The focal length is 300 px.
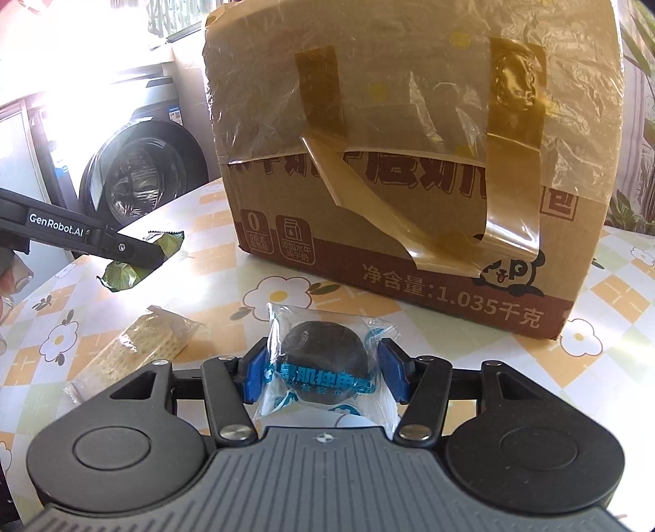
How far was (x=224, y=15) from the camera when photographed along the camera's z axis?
15.8 centimetres

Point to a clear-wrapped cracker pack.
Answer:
(137, 352)

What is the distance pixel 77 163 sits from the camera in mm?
637

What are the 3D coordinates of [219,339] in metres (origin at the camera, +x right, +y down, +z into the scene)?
(-0.074, 0.050, 0.203)

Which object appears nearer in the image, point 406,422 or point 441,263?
point 406,422

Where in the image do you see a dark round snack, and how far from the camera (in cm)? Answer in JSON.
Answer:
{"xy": [326, 362], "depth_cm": 11.9}

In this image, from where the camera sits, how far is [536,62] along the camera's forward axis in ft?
0.29

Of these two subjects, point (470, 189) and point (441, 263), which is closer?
point (441, 263)

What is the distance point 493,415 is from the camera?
56 millimetres

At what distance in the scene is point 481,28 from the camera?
9.4 cm

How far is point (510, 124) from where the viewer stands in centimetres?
11.3

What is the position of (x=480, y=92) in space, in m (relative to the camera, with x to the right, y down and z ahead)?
(0.074, -0.084, 0.113)

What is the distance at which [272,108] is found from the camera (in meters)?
0.18

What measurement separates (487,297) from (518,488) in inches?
6.04

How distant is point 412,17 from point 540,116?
78 mm

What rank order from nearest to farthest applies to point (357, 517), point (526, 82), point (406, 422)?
point (357, 517) < point (406, 422) < point (526, 82)

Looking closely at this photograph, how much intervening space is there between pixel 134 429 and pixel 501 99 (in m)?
0.18

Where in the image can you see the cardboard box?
[409,213]

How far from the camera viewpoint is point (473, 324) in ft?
0.61

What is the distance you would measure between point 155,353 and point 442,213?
197 millimetres
